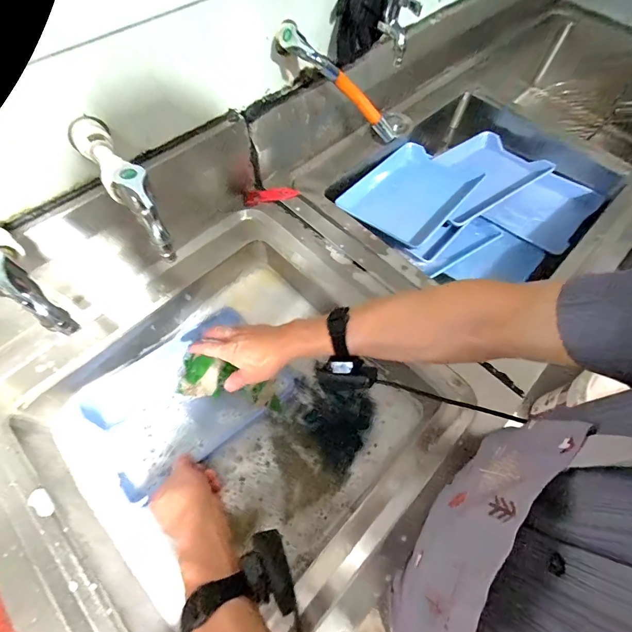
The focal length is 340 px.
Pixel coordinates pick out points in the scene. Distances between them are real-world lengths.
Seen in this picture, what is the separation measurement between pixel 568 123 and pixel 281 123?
0.87m

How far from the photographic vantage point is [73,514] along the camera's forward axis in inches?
17.03

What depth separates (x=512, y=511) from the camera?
22.8 cm

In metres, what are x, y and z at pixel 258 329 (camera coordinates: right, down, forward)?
(-0.080, 0.019, 0.467)

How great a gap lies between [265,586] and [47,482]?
32.8 centimetres

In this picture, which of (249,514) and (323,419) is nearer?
(249,514)

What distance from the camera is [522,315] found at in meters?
0.30

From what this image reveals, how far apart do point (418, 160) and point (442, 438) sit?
2.108 ft

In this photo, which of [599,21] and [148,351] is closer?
[148,351]

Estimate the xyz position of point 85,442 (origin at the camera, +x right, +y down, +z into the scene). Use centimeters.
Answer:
(-35.1, 19.2, 51.8)

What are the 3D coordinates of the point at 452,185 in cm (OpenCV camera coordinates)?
(34.3, -32.8, 85.6)

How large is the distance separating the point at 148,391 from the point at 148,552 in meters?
0.23

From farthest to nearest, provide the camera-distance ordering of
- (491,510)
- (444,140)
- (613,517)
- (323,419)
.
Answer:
(444,140), (323,419), (491,510), (613,517)

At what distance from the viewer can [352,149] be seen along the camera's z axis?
0.73 m

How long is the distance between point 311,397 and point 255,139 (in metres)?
0.45

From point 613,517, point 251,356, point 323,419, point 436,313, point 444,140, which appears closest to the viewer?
point 613,517

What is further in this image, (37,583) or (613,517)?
(37,583)

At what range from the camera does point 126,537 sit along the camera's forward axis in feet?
1.55

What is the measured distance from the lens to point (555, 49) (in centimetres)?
108.5

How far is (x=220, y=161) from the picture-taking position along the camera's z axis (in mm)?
704

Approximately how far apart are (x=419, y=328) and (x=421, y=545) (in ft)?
0.69

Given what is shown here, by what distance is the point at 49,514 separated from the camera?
1.339 feet

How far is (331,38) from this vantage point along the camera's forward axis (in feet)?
1.87
